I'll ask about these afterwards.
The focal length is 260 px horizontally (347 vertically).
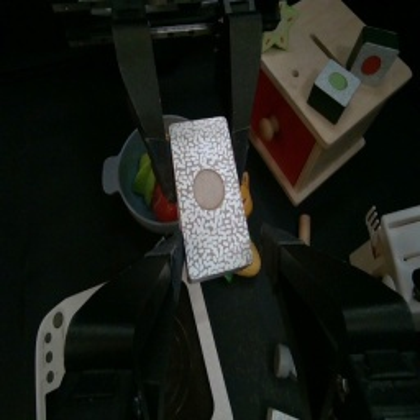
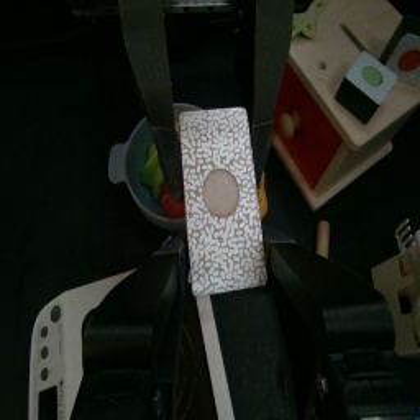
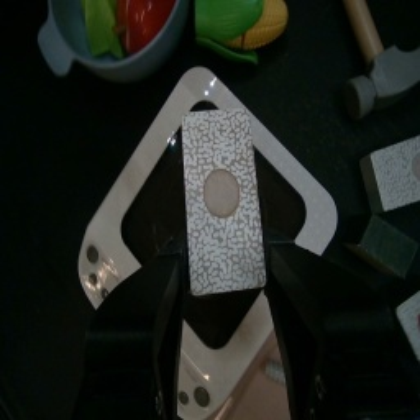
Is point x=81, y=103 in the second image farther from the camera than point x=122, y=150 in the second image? Yes.
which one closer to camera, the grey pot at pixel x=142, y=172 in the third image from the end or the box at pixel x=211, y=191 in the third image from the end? The box.
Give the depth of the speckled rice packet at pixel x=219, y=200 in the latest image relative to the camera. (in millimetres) About 123 mm.
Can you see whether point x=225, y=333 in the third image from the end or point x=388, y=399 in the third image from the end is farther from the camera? Point x=225, y=333 in the third image from the end.
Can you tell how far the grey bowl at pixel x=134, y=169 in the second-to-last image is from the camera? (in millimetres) About 312 mm.
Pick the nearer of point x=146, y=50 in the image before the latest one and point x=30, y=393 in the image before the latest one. Point x=146, y=50 in the image before the latest one.
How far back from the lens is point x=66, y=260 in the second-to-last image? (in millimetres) About 307 mm.
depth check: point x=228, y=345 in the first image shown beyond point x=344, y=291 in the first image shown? Yes.
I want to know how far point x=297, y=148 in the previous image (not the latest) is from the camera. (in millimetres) About 334 mm.
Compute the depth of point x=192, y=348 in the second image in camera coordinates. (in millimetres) About 253 mm.
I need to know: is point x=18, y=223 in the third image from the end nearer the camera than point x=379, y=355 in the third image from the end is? No.
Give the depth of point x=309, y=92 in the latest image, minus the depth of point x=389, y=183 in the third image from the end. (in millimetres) -159 mm.
